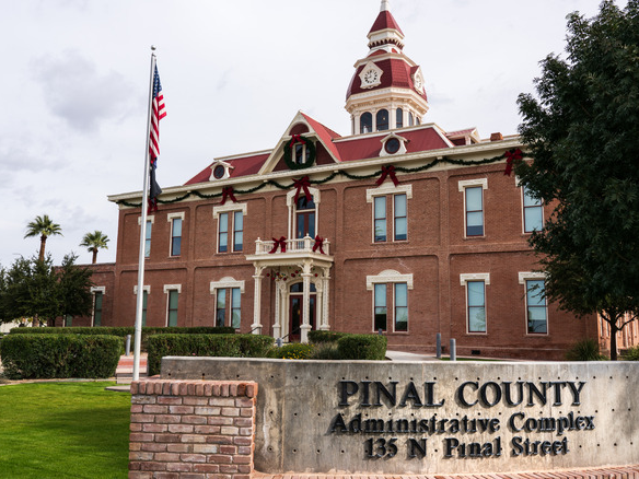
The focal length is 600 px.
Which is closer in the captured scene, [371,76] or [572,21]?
[572,21]

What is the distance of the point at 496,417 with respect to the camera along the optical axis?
21.9 feet

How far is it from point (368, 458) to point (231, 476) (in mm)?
1451

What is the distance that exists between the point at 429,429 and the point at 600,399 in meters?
2.14

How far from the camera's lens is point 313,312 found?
29.3 meters

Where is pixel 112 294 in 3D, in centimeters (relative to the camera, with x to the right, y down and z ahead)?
(-1254, 334, 3610)

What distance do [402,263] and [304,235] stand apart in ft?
17.3

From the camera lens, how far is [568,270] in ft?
63.1

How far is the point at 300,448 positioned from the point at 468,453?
1.83 meters

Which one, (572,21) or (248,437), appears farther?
(572,21)

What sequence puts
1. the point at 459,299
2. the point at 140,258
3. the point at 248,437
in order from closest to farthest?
1. the point at 248,437
2. the point at 140,258
3. the point at 459,299

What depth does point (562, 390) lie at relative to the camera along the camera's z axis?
693 cm

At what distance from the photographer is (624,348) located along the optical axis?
2662 cm

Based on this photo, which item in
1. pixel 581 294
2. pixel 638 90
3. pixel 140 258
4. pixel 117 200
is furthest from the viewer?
pixel 117 200

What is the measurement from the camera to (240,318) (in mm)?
31158

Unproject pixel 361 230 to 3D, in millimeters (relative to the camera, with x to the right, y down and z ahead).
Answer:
(2000, -443, 28655)

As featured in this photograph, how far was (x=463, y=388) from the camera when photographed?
21.8ft

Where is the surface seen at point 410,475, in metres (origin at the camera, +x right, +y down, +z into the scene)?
(0.96, 2.49, 6.37)

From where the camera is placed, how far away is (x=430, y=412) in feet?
21.4

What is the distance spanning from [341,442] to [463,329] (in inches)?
803

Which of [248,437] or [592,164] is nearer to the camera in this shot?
[248,437]

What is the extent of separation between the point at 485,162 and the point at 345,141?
830 centimetres

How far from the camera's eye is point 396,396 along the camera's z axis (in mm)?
6526
